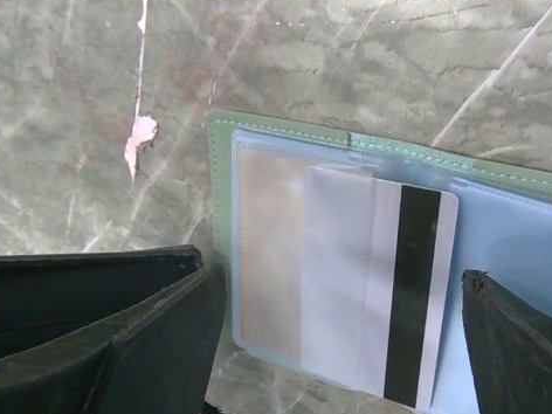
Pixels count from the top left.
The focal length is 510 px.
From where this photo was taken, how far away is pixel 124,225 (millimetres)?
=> 256 millimetres
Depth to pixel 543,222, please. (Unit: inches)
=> 5.7 inches
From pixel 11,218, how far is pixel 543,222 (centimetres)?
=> 27.7 centimetres
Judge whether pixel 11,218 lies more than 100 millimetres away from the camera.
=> yes
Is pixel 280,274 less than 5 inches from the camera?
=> no
